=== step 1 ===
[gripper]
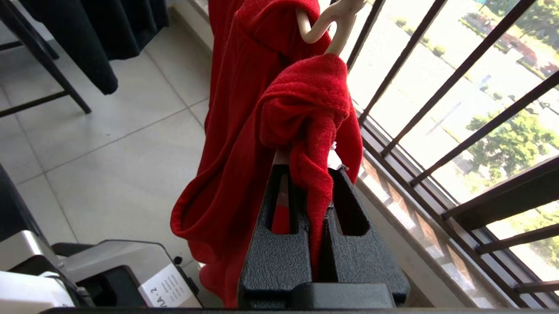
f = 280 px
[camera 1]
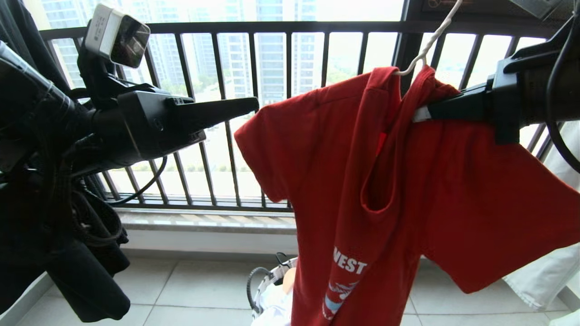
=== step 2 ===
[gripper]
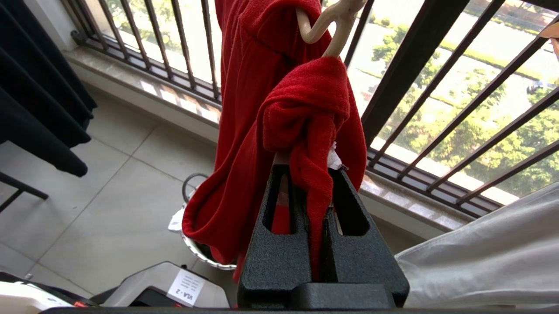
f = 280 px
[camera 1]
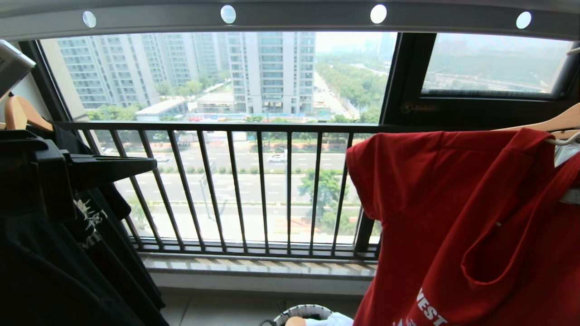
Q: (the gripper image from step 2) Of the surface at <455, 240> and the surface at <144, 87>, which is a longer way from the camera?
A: Out of the surface at <455, 240> and the surface at <144, 87>, the one further from the camera is the surface at <144, 87>.
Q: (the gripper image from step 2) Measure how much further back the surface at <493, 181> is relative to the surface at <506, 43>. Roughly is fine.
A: The camera's distance to the surface at <493, 181> is greater than its distance to the surface at <506, 43> by 12 inches.
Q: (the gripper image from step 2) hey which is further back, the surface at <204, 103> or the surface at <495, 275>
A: Comparing how far the surface at <204, 103> and the surface at <495, 275> are from the camera, the farther is the surface at <204, 103>.
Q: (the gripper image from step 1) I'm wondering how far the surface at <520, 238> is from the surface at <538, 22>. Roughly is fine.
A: The 3D distance between the surface at <538, 22> and the surface at <520, 238> comes to 19 inches.
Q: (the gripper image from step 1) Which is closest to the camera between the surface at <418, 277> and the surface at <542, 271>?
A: Looking at the surface at <418, 277> and the surface at <542, 271>, what sits nearer the lens is the surface at <542, 271>.
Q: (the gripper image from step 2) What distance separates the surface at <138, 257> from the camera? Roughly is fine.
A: The surface at <138, 257> lies at roughly 49 inches from the camera.
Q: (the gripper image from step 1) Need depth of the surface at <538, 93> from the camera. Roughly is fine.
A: The surface at <538, 93> lies at roughly 21 inches from the camera.
